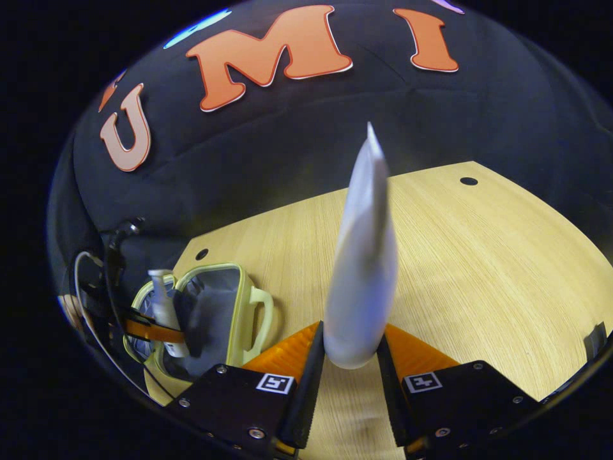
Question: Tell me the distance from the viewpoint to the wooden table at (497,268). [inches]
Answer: 9 inches

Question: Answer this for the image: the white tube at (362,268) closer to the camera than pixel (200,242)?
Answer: Yes

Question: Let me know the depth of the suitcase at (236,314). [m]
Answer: 0.27 meters

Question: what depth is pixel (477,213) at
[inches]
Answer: 14 inches

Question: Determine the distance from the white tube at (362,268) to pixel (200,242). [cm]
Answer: 68 centimeters

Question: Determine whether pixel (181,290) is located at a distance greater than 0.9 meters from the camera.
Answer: No

